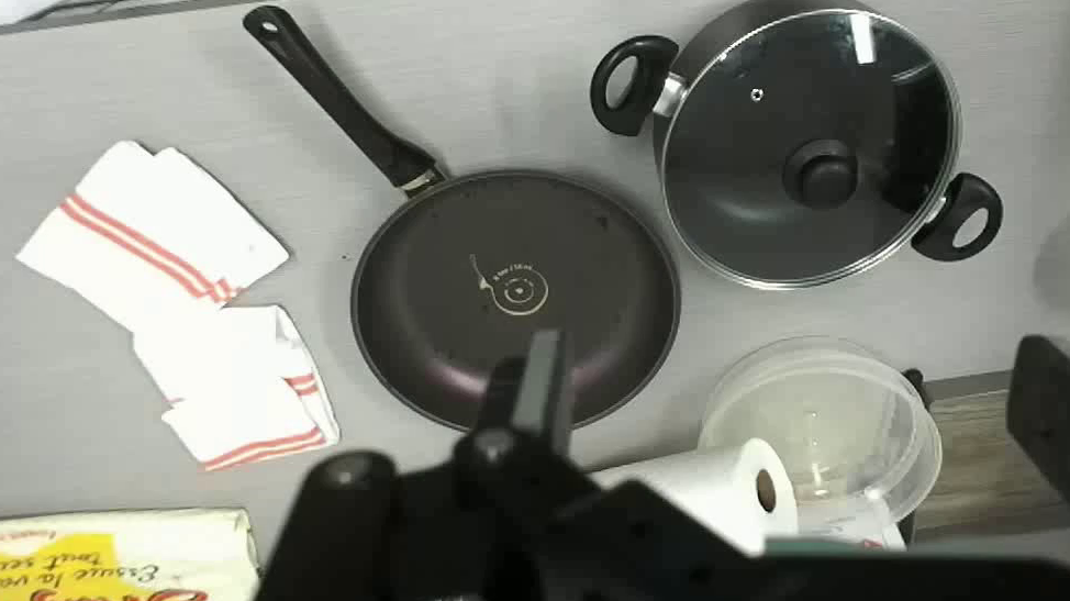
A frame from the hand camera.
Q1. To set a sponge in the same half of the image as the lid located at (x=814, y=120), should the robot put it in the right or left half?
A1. right

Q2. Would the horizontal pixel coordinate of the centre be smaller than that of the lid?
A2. yes

